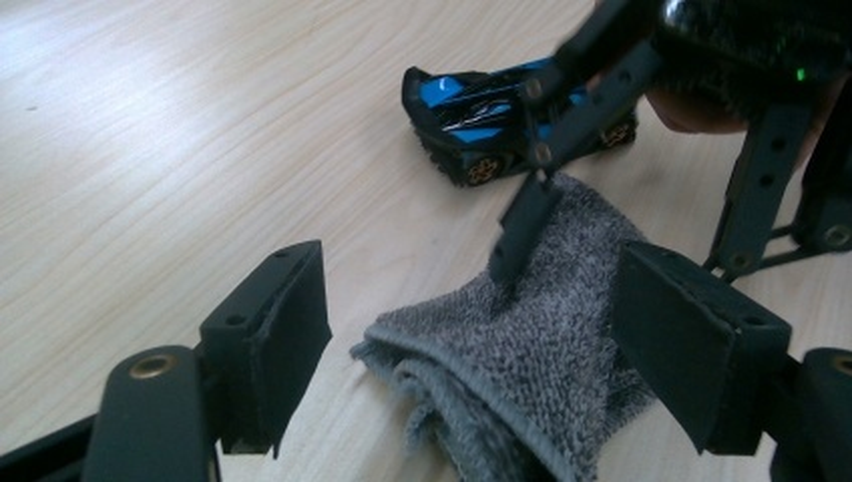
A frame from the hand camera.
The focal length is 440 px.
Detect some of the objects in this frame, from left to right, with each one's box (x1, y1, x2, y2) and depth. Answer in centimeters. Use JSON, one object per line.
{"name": "gray cloth", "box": [352, 175, 653, 480], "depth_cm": 14.2}
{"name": "blue black toy car", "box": [402, 58, 637, 187], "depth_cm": 22.7}

